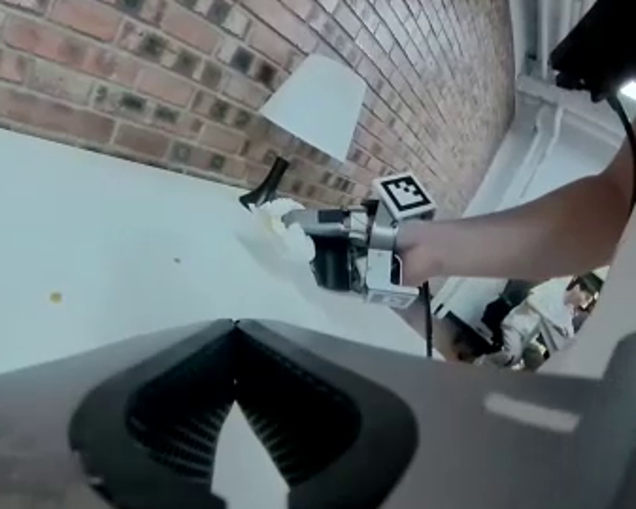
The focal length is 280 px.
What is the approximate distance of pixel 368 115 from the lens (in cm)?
93.2

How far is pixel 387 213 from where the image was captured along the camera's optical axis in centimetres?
35.6

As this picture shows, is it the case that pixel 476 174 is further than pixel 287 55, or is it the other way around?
pixel 476 174

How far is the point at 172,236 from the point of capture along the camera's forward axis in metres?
0.363

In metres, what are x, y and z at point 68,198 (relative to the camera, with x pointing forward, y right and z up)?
(0.265, -0.308, 0.054)

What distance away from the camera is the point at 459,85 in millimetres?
1346

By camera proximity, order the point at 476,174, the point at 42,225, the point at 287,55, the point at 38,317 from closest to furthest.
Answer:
1. the point at 38,317
2. the point at 42,225
3. the point at 287,55
4. the point at 476,174

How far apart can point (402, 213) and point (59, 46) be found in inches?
22.37

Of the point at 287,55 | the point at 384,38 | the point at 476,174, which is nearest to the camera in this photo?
the point at 287,55

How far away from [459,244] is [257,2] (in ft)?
1.846

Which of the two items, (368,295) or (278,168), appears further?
(278,168)

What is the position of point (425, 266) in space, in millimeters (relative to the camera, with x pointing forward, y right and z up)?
(352, 126, -17)

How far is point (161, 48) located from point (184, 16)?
7.5 centimetres

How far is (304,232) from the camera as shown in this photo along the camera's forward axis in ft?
1.212

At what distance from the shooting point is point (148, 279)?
0.271 m

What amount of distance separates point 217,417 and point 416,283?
0.296 meters

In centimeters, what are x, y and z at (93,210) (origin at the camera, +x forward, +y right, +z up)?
(28.6, -28.0, 4.3)

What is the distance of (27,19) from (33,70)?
86mm

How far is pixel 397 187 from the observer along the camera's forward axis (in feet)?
1.226

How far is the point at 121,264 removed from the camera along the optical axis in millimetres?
260

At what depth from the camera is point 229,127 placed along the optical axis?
58.1 cm

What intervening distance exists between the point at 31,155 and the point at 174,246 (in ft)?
0.884
